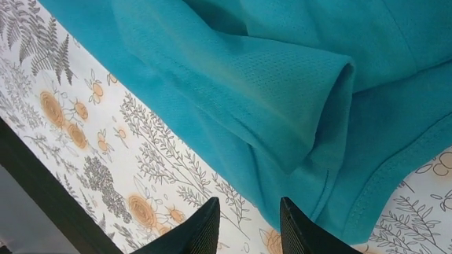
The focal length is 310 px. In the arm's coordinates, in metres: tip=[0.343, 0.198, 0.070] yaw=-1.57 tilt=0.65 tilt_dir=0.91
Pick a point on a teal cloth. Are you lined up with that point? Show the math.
Teal cloth: at (315, 86)
Spot straight below the gripper: (284, 169)
Error right in the image ≈ 0.022 m
Error up in the image ≈ 0.056 m
Image right, in the arm's axes = (cos(yaw), sin(yaw)) = (cos(-1.57), sin(-1.57)) = (0.001, -1.000)
Image up, in the arm's axes = (-sin(yaw), cos(yaw)) = (1.000, 0.001)
Move = error right · image right + error up · image up = 0.022 · (0.001, -1.000) + 0.056 · (1.000, 0.001) = (0.056, -0.022) m
Goal = tip + move = (0.343, 0.198) + (0.056, -0.022) = (0.399, 0.176) m
Length of the move = √(0.056² + (-0.022)²) = 0.060 m
Lined up (within 0.02 m)? 0.060 ≥ 0.02, so no
